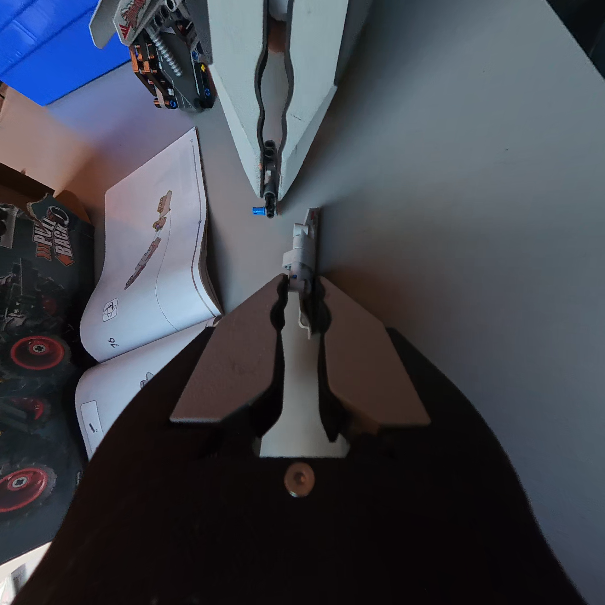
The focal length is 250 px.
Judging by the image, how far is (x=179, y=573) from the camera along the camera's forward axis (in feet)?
0.129

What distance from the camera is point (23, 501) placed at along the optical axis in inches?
5.96

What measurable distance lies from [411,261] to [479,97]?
4.03 inches

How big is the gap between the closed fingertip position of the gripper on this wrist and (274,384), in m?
0.088

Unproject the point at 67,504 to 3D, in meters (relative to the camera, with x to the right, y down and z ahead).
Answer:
(-0.155, 0.133, 0.167)

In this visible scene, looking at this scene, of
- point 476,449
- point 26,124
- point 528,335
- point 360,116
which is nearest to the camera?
point 476,449

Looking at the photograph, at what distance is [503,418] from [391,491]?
92mm

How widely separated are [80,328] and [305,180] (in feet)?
0.696

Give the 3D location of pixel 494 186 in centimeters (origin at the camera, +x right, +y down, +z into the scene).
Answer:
(9.8, -6.0, 13.0)

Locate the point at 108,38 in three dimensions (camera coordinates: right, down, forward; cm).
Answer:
(-14.8, -20.1, 19.3)

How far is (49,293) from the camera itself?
20.7 cm

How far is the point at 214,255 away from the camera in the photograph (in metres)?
0.195

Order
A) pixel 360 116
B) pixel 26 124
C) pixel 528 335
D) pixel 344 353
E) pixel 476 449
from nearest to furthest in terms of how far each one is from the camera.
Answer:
pixel 476 449, pixel 344 353, pixel 528 335, pixel 360 116, pixel 26 124

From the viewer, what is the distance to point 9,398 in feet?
0.535

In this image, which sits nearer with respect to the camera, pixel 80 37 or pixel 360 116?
pixel 360 116

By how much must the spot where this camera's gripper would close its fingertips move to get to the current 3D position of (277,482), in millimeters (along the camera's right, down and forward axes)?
(-5, 50, -103)

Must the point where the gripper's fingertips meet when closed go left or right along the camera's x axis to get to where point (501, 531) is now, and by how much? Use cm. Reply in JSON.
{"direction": "right", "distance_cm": 3.7}

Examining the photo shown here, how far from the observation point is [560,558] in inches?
3.64

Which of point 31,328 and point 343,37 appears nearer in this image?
point 343,37

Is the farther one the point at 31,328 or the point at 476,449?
the point at 31,328

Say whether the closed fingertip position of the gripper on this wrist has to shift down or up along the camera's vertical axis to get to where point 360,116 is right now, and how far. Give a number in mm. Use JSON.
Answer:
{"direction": "up", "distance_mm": 111}

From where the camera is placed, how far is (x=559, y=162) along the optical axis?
12.1 cm

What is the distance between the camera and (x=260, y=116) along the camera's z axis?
5.21 inches

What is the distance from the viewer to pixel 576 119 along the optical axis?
12.2 cm

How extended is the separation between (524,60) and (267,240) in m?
0.175

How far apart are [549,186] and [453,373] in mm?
100

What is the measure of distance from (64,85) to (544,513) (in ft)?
2.146
